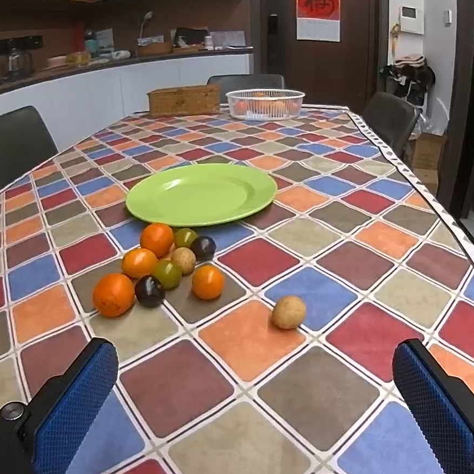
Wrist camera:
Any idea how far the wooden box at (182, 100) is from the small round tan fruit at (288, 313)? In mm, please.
Around 1028 mm
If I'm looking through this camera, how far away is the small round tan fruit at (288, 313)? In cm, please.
Around 26.5 cm
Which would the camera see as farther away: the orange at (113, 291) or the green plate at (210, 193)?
The green plate
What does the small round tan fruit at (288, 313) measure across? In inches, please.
Around 1.1 in
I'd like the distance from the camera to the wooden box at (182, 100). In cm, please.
Around 108.6 cm
